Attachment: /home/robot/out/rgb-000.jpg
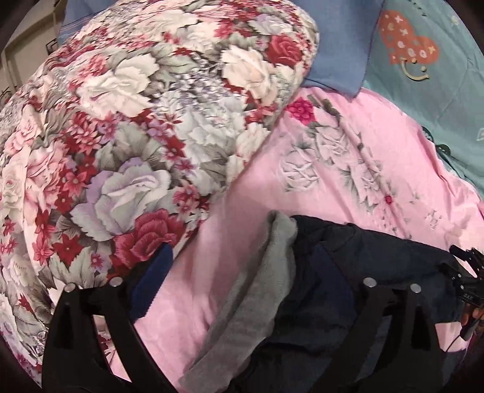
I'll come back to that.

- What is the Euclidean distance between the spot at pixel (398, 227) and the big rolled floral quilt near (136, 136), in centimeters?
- 33.1cm
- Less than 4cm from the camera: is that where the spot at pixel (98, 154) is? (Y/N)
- N
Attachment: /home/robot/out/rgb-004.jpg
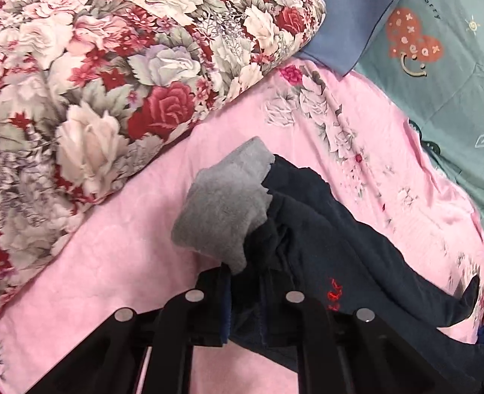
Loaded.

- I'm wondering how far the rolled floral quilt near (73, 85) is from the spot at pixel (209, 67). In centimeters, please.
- 14.0cm
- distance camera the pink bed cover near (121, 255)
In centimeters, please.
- 18.4cm
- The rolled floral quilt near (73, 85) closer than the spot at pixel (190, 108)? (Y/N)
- Y
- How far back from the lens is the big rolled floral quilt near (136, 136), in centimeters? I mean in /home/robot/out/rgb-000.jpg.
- 11.3cm
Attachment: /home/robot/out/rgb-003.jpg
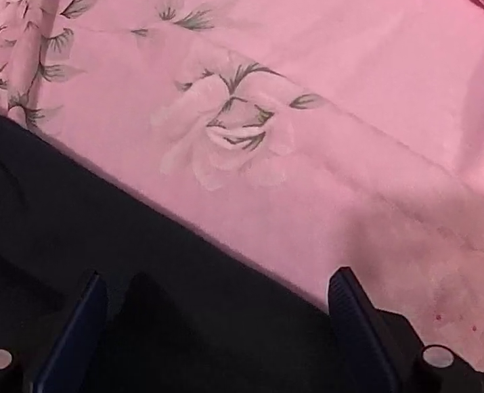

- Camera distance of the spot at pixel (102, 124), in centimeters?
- 16.8cm
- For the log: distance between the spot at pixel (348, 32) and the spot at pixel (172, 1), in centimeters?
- 9.2cm
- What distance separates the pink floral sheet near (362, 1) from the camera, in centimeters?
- 18.8cm
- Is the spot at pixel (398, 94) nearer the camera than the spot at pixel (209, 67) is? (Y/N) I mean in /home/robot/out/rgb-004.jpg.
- N
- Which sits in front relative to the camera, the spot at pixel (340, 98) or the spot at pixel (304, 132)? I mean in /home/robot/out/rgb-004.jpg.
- the spot at pixel (304, 132)
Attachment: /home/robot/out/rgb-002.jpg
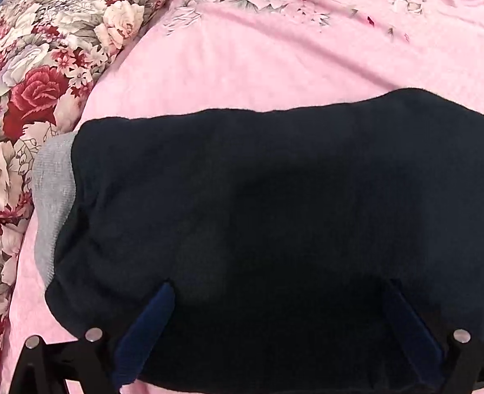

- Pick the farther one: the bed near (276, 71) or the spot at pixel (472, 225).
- the bed near (276, 71)
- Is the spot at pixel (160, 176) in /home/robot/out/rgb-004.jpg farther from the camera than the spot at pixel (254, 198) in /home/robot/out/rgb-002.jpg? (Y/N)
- Y
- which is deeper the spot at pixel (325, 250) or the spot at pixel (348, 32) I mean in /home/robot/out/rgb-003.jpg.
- the spot at pixel (348, 32)
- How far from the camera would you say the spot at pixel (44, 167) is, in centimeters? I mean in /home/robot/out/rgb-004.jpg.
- 11.1cm
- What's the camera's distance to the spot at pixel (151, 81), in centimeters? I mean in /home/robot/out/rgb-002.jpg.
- 21.6cm
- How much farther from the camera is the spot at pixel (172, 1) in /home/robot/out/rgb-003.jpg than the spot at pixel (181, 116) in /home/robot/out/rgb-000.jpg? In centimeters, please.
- 6.7cm
